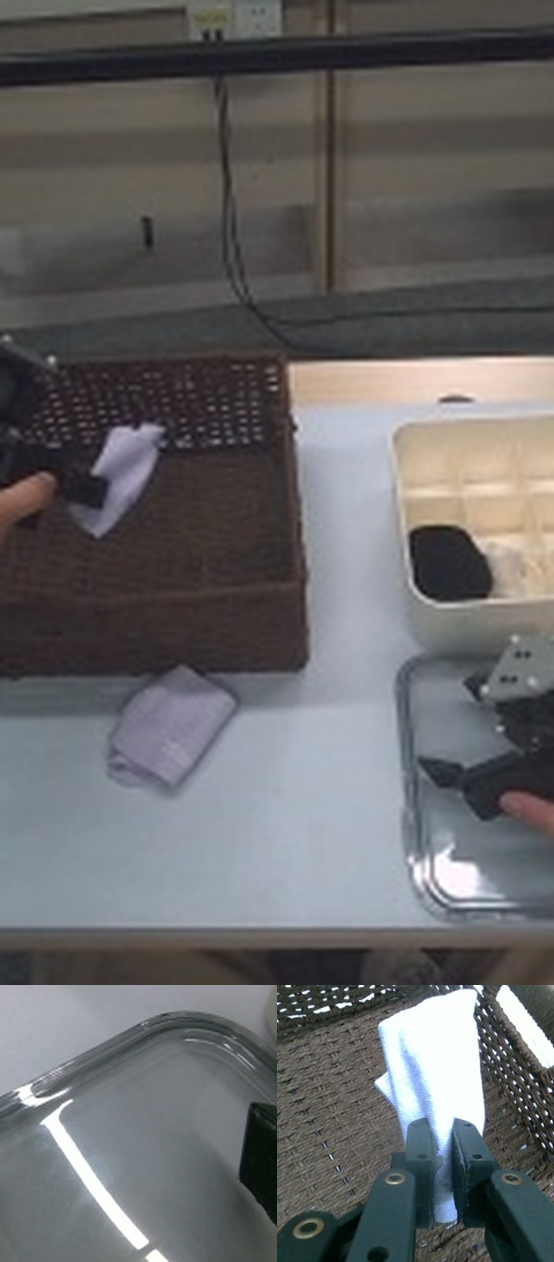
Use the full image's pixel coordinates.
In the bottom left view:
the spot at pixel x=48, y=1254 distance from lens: 10 centimeters
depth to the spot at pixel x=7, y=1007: 14 centimeters
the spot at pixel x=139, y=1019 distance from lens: 14 centimeters
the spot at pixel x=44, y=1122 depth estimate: 12 centimeters
